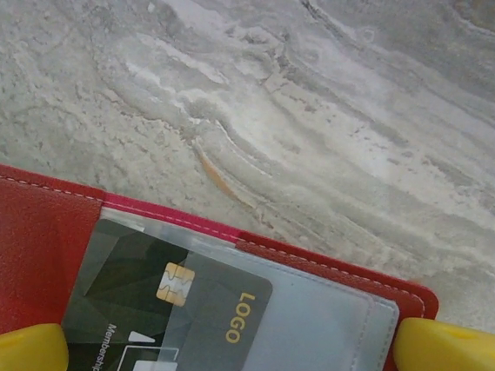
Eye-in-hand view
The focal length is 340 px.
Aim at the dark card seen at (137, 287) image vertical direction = Up.
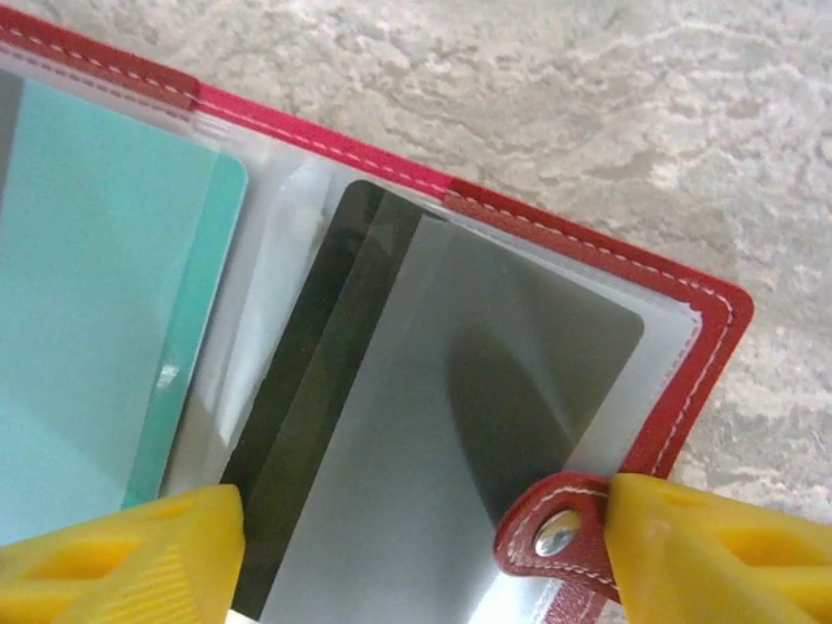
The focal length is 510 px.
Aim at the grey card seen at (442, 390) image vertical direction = Up.
